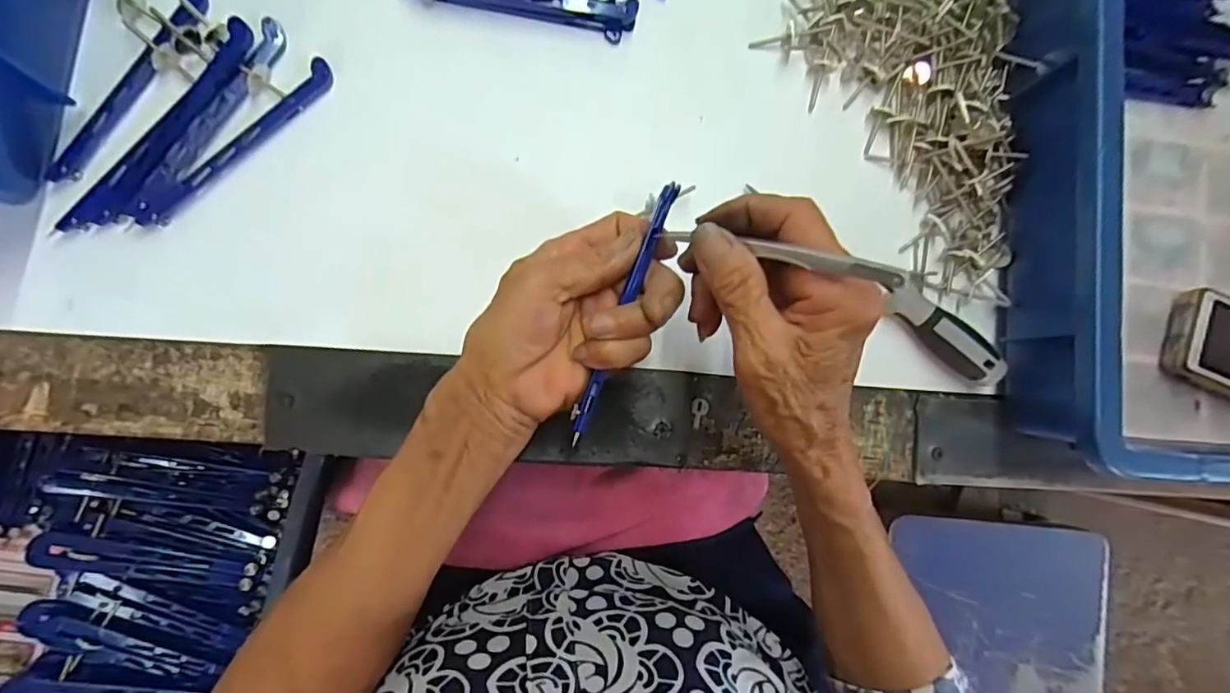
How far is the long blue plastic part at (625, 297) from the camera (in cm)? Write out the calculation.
Endpoints: (674, 181), (571, 441)
Actual size ≈ 12.9 cm
Apparent size = sqrt((674 - 571)^2 + (441 - 181)^2) = 280 px
Focal length ≈ 560 px
Depth = focal length * actual size / apparent size = 560 * 12.9 / 280 = 25.8 cm
